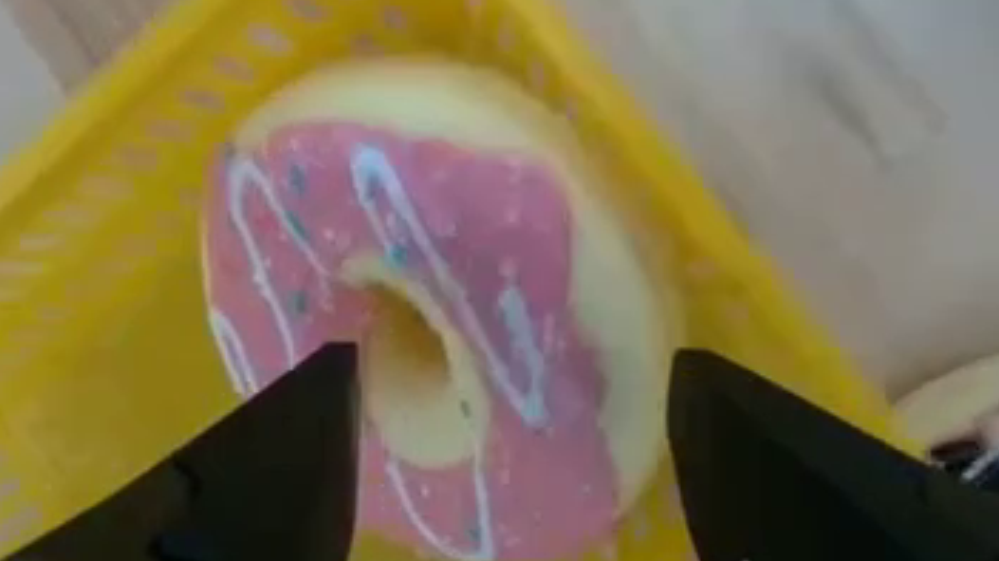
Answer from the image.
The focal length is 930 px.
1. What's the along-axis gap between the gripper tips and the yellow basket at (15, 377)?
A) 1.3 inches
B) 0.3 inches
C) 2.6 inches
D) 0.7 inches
C
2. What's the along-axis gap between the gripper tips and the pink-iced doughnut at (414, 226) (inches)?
0.6 inches.
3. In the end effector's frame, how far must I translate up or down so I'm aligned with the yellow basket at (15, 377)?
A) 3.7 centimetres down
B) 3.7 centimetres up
A
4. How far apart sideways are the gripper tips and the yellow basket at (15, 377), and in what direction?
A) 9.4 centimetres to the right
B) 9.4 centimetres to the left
B
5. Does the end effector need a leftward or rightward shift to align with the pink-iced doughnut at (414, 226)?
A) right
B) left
B
